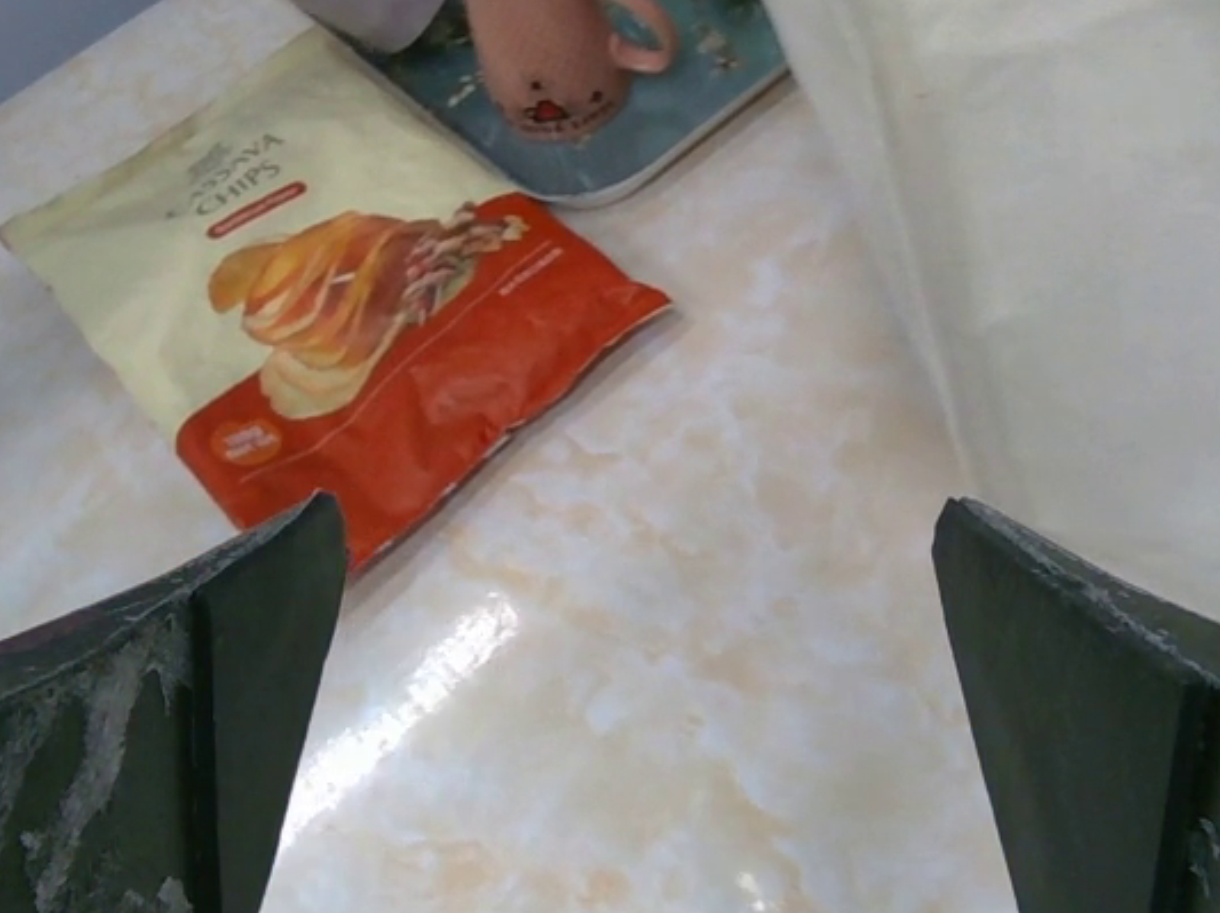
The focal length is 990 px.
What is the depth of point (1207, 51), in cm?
20.7
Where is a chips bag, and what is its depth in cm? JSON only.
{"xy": [346, 310], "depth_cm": 43.4}
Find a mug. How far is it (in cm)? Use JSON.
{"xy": [561, 65], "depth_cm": 45.2}
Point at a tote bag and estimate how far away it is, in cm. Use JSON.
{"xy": [1195, 60], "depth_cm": 20.9}
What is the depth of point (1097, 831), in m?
0.096
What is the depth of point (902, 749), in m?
0.320
